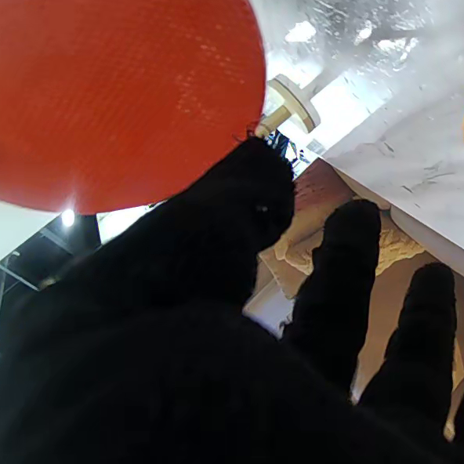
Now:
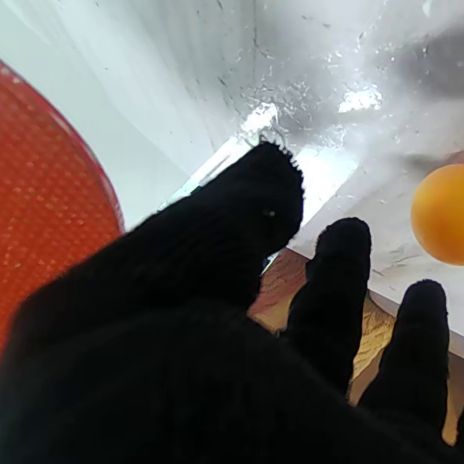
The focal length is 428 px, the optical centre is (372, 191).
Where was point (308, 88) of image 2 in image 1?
[386, 1]
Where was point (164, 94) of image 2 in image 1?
out of view
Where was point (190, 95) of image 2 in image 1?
out of view
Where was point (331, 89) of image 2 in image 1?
[408, 5]
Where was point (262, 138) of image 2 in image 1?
[326, 45]
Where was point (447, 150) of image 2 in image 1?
out of view
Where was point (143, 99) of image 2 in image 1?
out of view
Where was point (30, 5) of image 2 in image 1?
out of view
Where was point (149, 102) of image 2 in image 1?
out of view
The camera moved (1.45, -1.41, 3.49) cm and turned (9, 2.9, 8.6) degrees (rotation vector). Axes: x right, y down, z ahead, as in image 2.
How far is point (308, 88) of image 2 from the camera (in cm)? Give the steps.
Match in image 1: (386, 1)
Lens distortion: small
Corrected for the turn = (386, 1) rotated by (-9, -2.9, -8.6) degrees = (342, 78)
Disparity in x = 342 − 308 = 34 px
Pixels from centre = 342 − 372 = -30 px
Depth = (focal length × move right − pixels from centre × move ahead) ÷ disparity = (428 × 1.45 − (-30) × 3.49) ÷ 34 = (620.6 − (-104.7)) ÷ 34 = 725.3 ÷ 34 = 21.3 cm
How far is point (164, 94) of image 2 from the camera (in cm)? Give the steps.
Match in image 1: out of view, so can't triangulate
Depth by eye ≈ 40.5 cm
